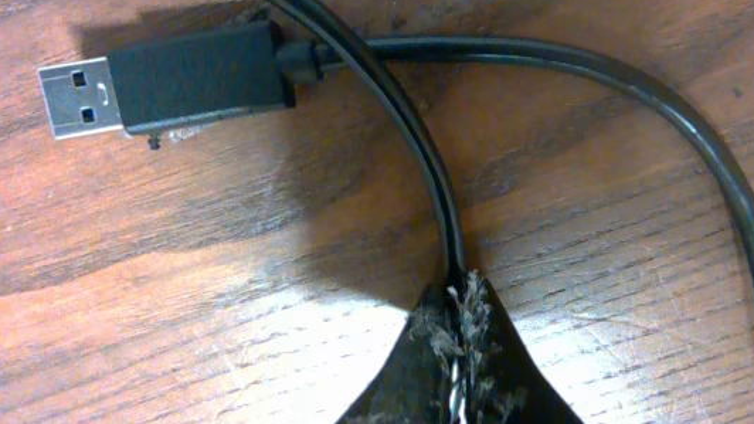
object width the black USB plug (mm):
14
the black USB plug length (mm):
40
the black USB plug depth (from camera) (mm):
78
